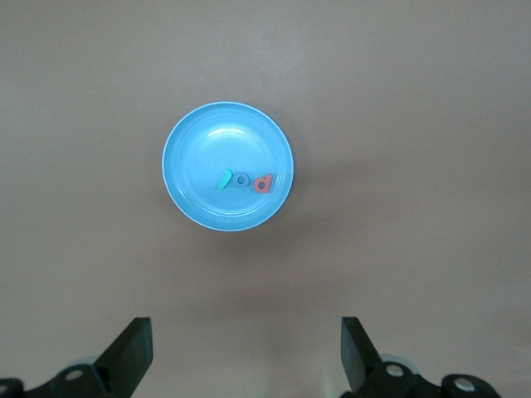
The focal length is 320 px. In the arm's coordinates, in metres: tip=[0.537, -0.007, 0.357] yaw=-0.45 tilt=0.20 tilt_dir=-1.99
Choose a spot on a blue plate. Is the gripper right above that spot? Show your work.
Blue plate: at (227, 157)
Spot straight below the gripper: (259, 177)
Error right in the picture ≈ -0.049 m
Error up in the picture ≈ 0.031 m
Picture right, in the arm's axes = (cos(yaw), sin(yaw)) = (cos(-0.45), sin(-0.45)) = (0.900, -0.435)
Picture up, in the arm's axes = (-sin(yaw), cos(yaw)) = (0.435, 0.900)
Move = error right · picture right + error up · picture up = -0.049 · (0.900, -0.435) + 0.031 · (0.435, 0.900) = (-0.031, 0.049) m
Goal = tip + move = (0.537, -0.007) + (-0.031, 0.049) = (0.506, 0.042) m
Length of the move = √((-0.031)² + 0.049²) = 0.058 m
Lined up (within 0.02 m)? 0.058 ≥ 0.02, so no
